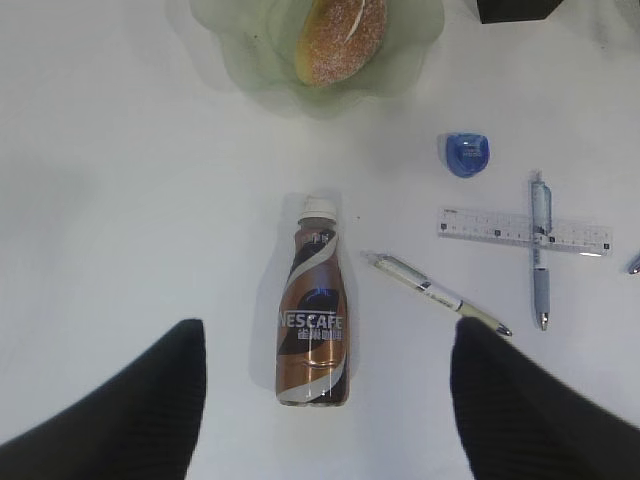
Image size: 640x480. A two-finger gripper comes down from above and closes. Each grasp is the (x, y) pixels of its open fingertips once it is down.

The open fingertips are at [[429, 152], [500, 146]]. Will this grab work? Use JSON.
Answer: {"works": true}

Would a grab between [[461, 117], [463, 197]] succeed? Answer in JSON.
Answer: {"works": true}

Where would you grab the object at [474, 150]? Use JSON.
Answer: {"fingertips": [[442, 127], [485, 181]]}

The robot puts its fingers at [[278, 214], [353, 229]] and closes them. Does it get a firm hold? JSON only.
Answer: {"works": false, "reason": "off_balance"}

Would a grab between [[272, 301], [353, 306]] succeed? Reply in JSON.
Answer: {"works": true}

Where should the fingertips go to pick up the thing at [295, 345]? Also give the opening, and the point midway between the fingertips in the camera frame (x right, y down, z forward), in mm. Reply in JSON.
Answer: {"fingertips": [[266, 295], [356, 295]], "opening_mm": 74, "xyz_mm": [-8, 59, 405]}

